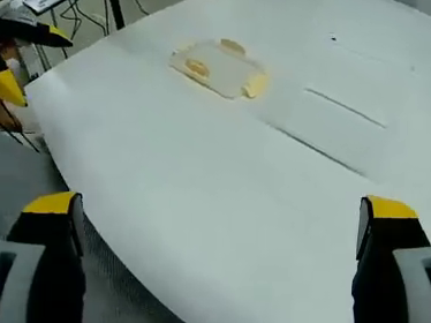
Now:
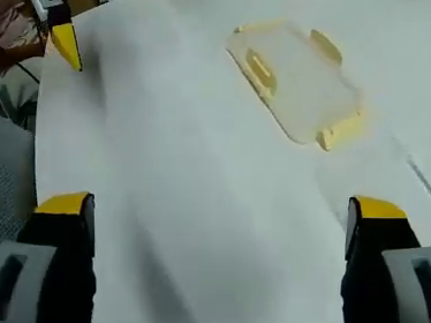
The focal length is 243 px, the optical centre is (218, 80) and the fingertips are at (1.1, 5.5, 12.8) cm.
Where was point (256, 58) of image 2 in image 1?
[194, 62]
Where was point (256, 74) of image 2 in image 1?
[195, 71]
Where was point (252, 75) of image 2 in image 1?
[192, 72]
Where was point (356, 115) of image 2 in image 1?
[263, 75]
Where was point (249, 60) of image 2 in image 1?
[189, 65]
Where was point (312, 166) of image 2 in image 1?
[245, 107]
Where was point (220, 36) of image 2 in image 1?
[162, 60]
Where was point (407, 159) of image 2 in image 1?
[304, 88]
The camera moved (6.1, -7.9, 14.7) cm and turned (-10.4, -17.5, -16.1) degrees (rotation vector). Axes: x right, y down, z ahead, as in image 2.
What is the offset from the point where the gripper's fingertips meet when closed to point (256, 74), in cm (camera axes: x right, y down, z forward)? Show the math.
Match in image 1: (195, 71)
Lens distortion: small
Without the rotation = (195, 71) rotated by (10.4, 17.5, 16.1) degrees = (280, 30)
Disparity in y = 30 - 74 = -44 px
Pixels from centre = 30 - 80 = -50 px
Depth = (focal length * move down - pixels from centre * move ahead) / disparity = (243 * (-7.9) - (-50) * 14.7) / (-44) = (-1919.7 - (-735)) / (-44) = -1184.7 / (-44) = 26.9 cm
Right of the camera = (x - centre x) * depth / focal length = (256 - 218) * 26.9 / 243 = 4.2 cm
Down from the camera = (y - centre y) * depth / focal length = (74 - 80) * 26.9 / 243 = -0.7 cm
Offset = (right, down, depth) - fingertips = (4.2, -0.7, 26.9) - (1.1, 5.5, 12.8) = (3.1, -6.2, 14.1) cm
If I closed now, would that point be between the fingertips? no
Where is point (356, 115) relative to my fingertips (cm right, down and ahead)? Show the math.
Match in image 1: (263, 75)
Lens distortion: large, but it has little effect on this depth
Without the rotation = (263, 75) rotated by (10.4, 17.5, 16.1) degrees = (354, 53)
Disparity in y = 53 - 115 = -62 px
Pixels from centre = 53 - 80 = -27 px
Depth = (focal length * move down - pixels from centre * move ahead) / disparity = (243 * (-7.9) - (-27) * 14.7) / (-62) = (-1919.7 - (-396.9)) / (-62) = -1522.8 / (-62) = 24.6 cm
Right of the camera ≈ 15.9 cm
Down from the camera ≈ 4.0 cm
Offset = (right, down, depth) - fingertips = (15.9, 4.0, 24.6) - (1.1, 5.5, 12.8) = (14.8, -1.5, 11.8) cm
If I closed now, would that point be between the fingertips? no
